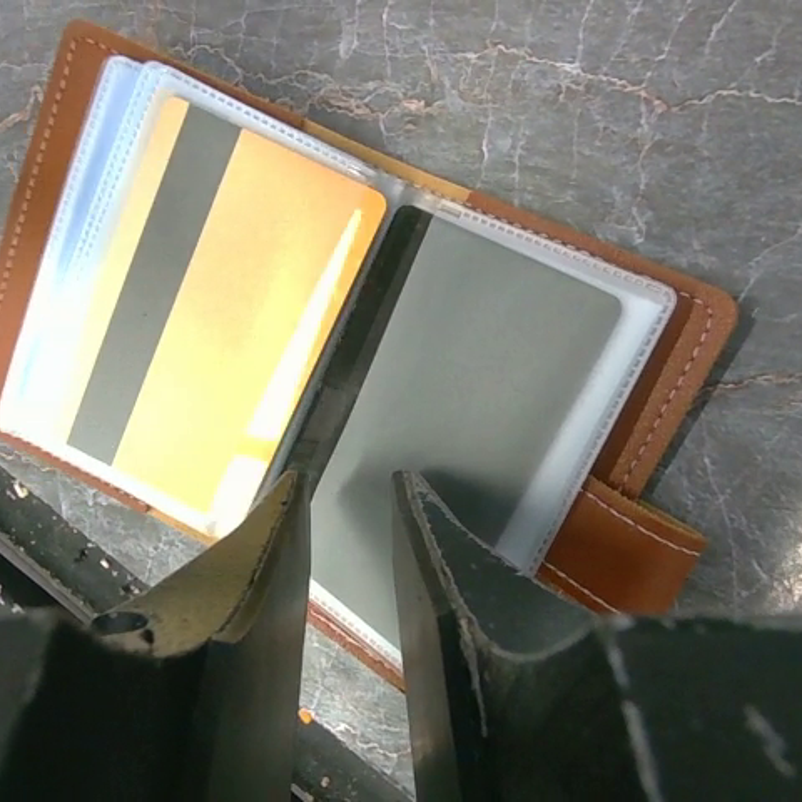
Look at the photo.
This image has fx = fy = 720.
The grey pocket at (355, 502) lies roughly 1.0 cm from the fingertips.
